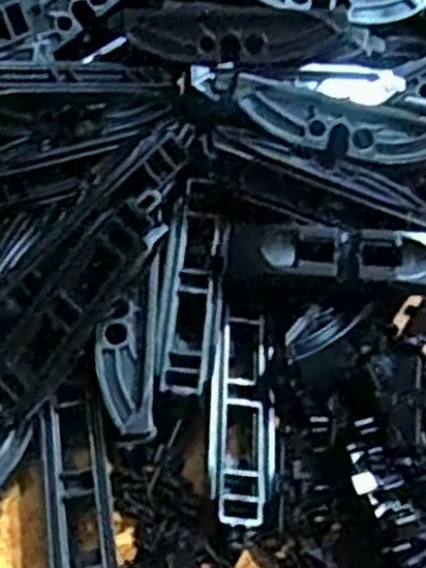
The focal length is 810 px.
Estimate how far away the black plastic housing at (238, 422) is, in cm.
25.0
